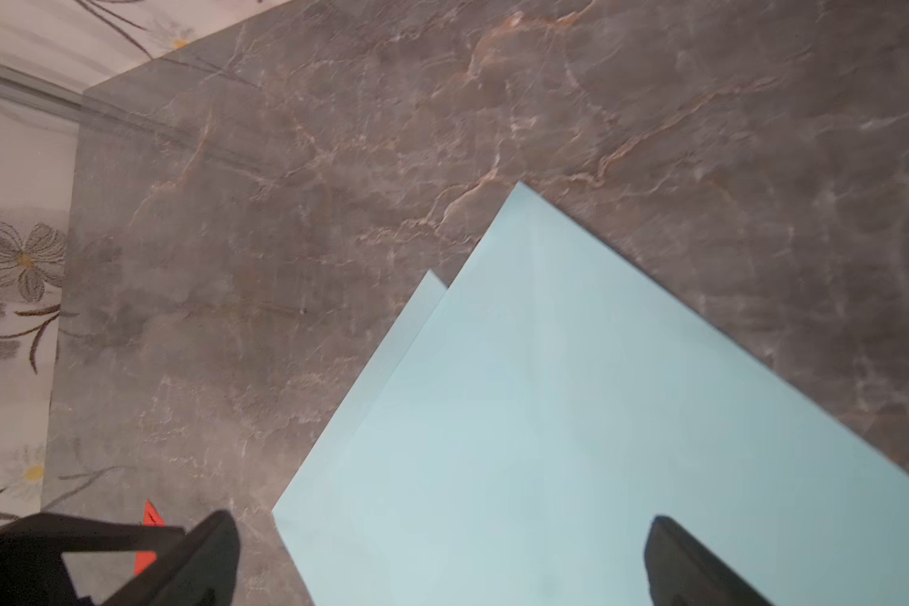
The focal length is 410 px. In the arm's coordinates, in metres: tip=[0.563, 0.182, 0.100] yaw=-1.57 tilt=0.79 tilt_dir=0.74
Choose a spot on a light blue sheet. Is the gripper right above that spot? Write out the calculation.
Light blue sheet: pixel (567, 412)
Where the gripper would land: (555, 460)
Offset right in the image ≈ 0.005 m
Offset up in the image ≈ 0.018 m
Image right, in the arm's axes = (cos(yaw), sin(yaw)) = (cos(-1.57), sin(-1.57)) = (0.001, -1.000)
Image up, in the arm's axes = (-sin(yaw), cos(yaw)) = (1.000, 0.001)
Move = offset right × image right + offset up × image up = 0.005 × (0.001, -1.000) + 0.018 × (1.000, 0.001) = (0.018, -0.005) m
Target = tip + move = (0.563, 0.182) + (0.018, -0.005) = (0.581, 0.177) m
Distance to move = √(0.018² + (-0.005)²) = 0.019 m
Lined up (within 0.02 m)? 0.019 < 0.02, so yes
